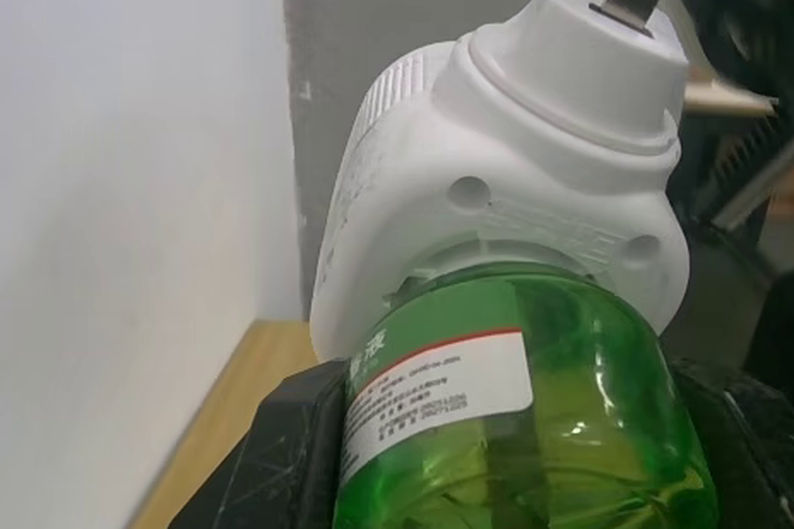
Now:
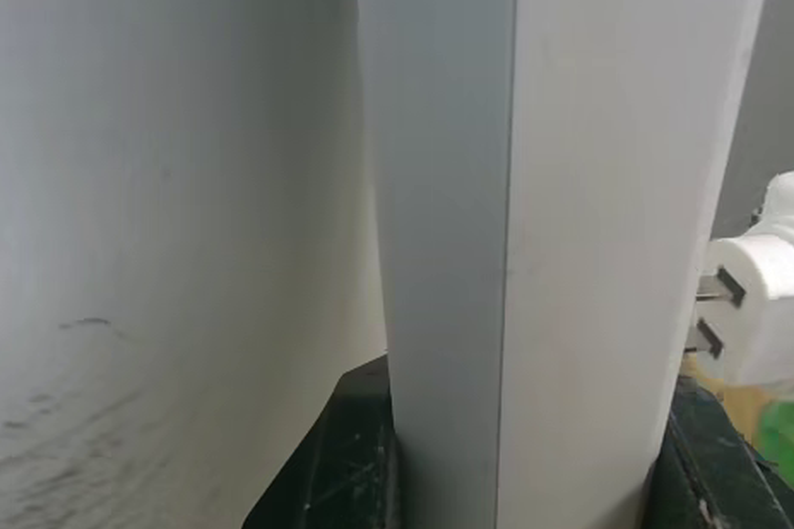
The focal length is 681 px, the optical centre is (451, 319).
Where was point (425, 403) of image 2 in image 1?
moved
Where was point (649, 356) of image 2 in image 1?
moved
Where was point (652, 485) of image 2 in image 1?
on the gripper
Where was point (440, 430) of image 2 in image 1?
moved
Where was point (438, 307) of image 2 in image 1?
moved
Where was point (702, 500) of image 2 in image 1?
on the gripper
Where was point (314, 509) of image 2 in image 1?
on the gripper
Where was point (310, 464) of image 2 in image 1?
on the gripper
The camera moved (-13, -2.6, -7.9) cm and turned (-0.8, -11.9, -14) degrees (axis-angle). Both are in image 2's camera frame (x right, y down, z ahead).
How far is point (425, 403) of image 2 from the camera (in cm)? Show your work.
Match in image 1: it moved, so can't triangulate
Depth by eye: about 6.7 cm
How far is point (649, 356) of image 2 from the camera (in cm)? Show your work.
Match in image 1: it moved, so can't triangulate
Depth by eye: about 6.3 cm
